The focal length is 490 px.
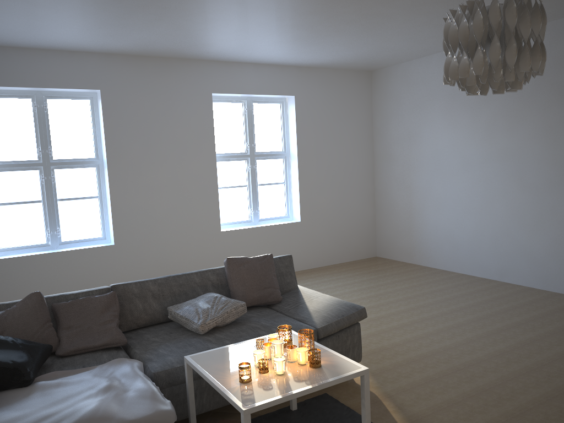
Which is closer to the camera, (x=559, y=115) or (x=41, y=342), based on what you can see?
(x=41, y=342)

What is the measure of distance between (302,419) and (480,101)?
4.43 meters

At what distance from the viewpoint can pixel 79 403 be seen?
225cm

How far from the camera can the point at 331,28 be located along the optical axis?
477 centimetres

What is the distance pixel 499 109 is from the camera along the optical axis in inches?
217

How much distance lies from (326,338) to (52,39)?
3796 millimetres

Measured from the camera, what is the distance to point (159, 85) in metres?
5.64

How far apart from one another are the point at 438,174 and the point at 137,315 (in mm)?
4450

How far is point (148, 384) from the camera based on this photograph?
2.42 m

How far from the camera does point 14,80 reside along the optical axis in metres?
4.90

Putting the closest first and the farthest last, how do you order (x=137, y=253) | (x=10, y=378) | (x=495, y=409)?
(x=10, y=378) < (x=495, y=409) < (x=137, y=253)

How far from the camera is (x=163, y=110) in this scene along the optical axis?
5692 mm

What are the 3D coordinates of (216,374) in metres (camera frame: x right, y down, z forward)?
(-0.32, 0.75, 2.37)

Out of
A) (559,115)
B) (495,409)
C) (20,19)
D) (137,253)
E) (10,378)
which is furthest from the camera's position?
(137,253)

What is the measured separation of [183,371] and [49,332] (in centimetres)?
89

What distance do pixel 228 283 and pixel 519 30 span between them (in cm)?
256

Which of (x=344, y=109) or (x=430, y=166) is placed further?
(x=344, y=109)

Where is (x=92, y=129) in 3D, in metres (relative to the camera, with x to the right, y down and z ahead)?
(-2.15, -1.01, 5.54)

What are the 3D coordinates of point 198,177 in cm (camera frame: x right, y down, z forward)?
(-102, -52, 597)

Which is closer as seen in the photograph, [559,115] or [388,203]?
[559,115]

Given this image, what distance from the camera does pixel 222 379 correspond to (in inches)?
90.8

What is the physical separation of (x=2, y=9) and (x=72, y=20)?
20.8 inches

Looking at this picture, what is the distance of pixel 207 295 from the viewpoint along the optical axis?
341 centimetres
